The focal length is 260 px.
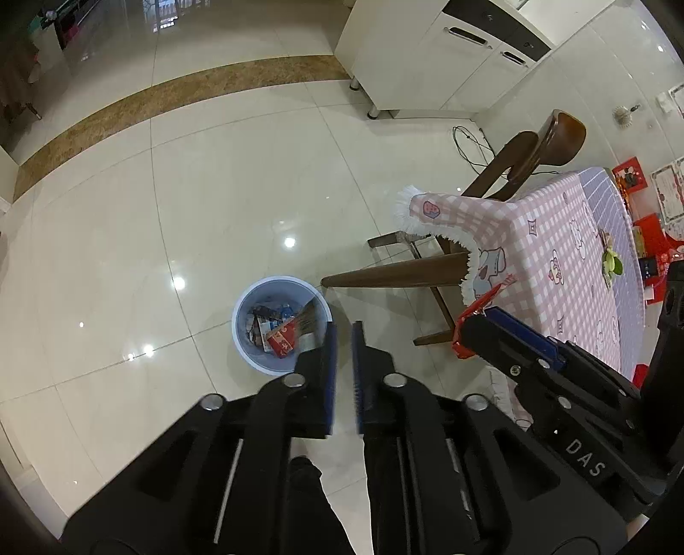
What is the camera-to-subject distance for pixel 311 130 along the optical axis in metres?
1.049

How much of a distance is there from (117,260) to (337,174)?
0.937 m

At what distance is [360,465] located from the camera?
0.803 metres

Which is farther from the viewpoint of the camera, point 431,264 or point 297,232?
point 297,232

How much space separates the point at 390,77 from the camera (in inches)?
36.77

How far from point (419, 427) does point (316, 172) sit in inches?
41.18

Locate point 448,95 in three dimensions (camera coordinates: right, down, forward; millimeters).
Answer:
(553, -892, 1104)

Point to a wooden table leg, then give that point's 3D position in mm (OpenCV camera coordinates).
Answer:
(393, 274), at (112, 23, 592)

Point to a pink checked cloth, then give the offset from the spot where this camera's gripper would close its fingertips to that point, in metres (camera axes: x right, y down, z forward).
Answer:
(555, 239), offset (0.317, -0.072, 0.168)

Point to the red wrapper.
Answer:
[485, 299]

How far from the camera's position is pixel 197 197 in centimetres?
84.0

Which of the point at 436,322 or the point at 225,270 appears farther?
the point at 436,322

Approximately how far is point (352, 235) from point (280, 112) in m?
0.659

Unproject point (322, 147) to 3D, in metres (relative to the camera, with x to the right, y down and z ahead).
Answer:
(-0.090, -0.500, 1.048)

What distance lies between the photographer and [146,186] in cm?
77.8

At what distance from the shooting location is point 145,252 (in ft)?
2.430

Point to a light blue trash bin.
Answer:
[252, 340]

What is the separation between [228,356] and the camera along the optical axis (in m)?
0.768

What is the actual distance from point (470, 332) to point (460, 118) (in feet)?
5.835

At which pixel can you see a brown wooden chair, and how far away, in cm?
(542, 150), 30.9 cm

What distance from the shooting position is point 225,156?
90.4 cm

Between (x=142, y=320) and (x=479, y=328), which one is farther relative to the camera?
(x=142, y=320)
